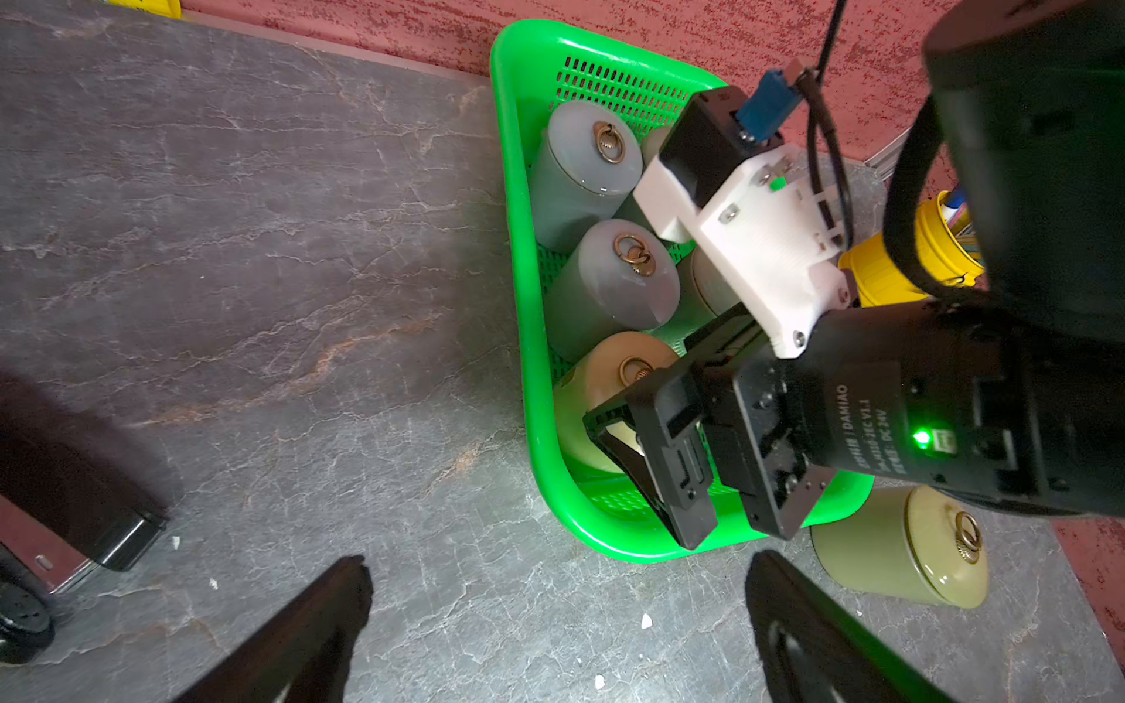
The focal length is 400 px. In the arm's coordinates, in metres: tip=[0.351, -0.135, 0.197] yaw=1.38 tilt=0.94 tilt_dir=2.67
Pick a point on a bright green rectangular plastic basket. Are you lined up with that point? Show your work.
Bright green rectangular plastic basket: at (556, 64)
Going straight down, the gripper lands at: (454, 549)
Offset right in the image ≈ 0.038 m
Offset up in the image ≈ 0.350 m
Image right, in the arm's axes = (cos(yaw), sin(yaw)) = (cos(1.38), sin(1.38)) = (0.190, 0.982)
Image up, in the arm's axes = (-sin(yaw), cos(yaw)) = (-0.982, 0.190)
Move = offset right * image right + offset up * image up = 0.038 * (0.190, 0.982) + 0.350 * (-0.982, 0.190) = (-0.336, 0.104) m
Goal = tip + move = (0.351, -0.135) + (-0.336, 0.104) = (0.015, -0.031) m
Distance to move = sqrt((-0.336)^2 + 0.104^2) = 0.352 m
Lined up (within 0.02 m)? 0.352 >= 0.02, so no
